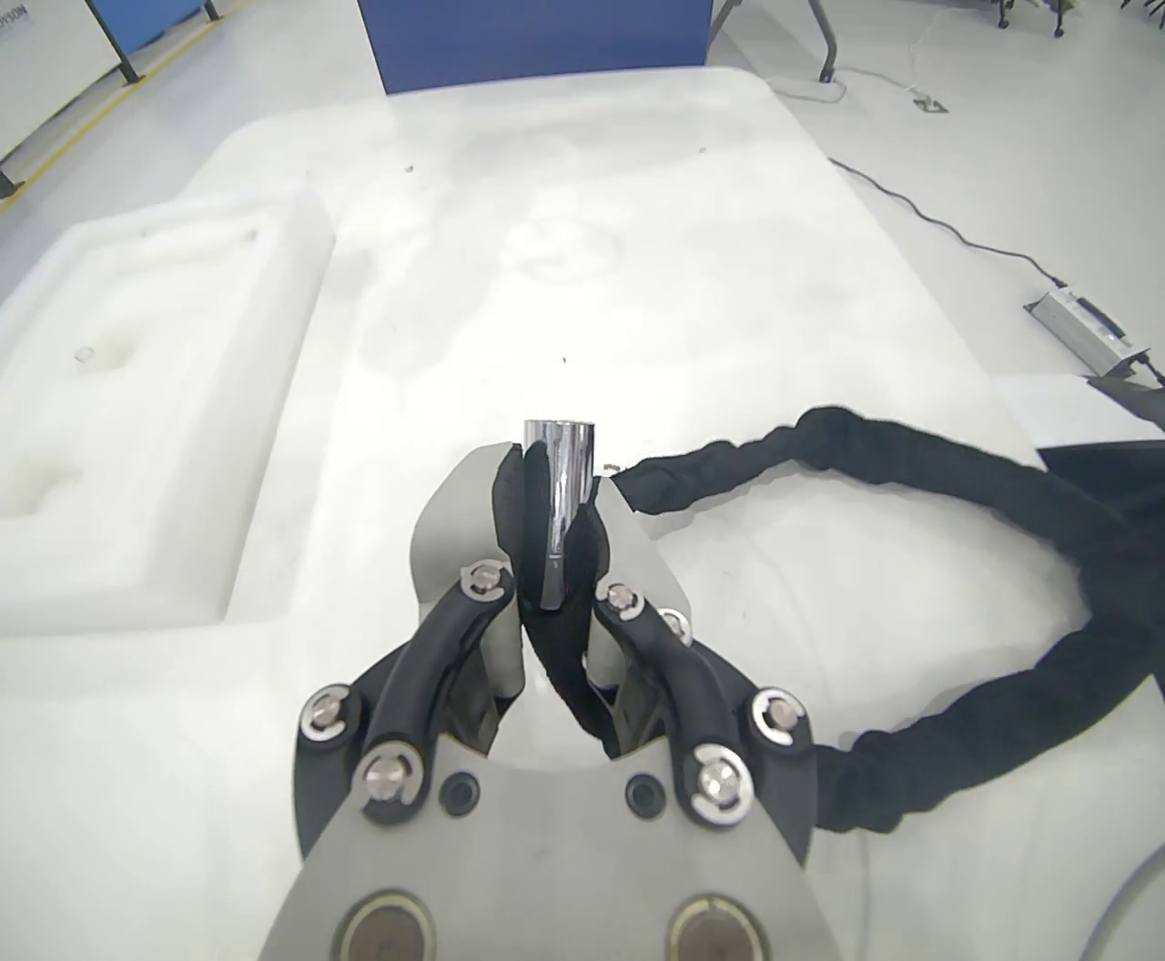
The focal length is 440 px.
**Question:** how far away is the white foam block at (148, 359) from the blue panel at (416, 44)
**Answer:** 53 cm

